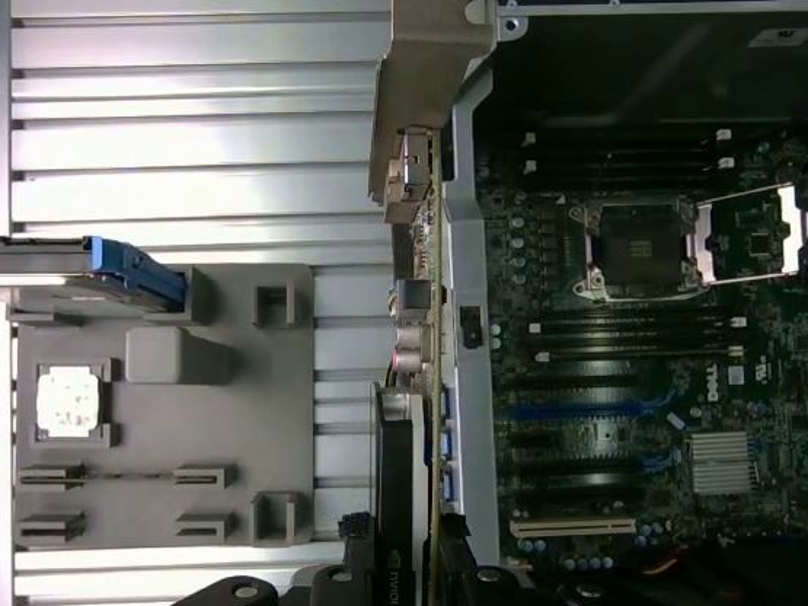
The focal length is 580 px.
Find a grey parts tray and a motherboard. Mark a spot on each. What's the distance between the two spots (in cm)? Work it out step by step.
Grey parts tray: pixel (165, 429), depth ≈ 42.4 cm
Motherboard: pixel (663, 364), depth ≈ 41.8 cm
Offset across the image ≈ 37.0 cm
Depth offset = 42.4 - 41.8 = 0.6 cm
Straight-line distance = √(offset across the image² + depth offset²) = √(37.0² + 0.6²) = 37.0 cm
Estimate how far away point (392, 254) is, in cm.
43.6
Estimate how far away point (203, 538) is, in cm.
39.9
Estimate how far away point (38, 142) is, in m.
0.438
